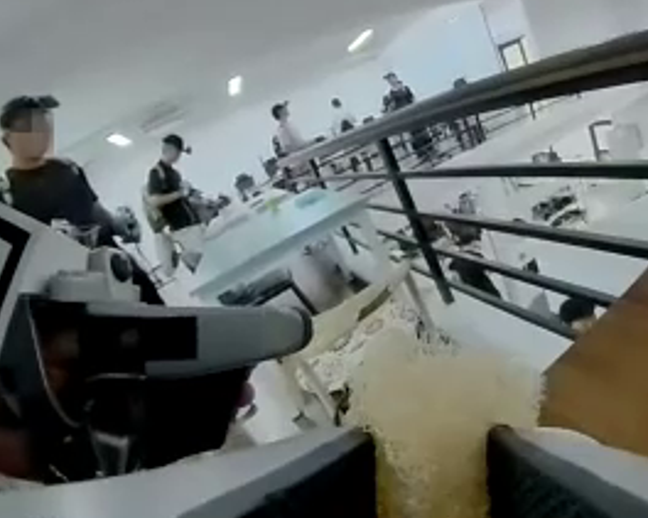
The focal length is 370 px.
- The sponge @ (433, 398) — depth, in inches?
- 3.7 in from the camera.
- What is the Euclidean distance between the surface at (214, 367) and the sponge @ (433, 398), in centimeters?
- Somewhere around 11.0 cm.
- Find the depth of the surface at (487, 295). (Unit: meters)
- Roughly 1.347 m.
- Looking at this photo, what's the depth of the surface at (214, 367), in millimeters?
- Approximately 171 mm.
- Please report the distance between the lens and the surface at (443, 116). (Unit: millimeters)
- 971 mm from the camera.
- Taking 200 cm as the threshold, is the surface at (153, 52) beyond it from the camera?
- Yes
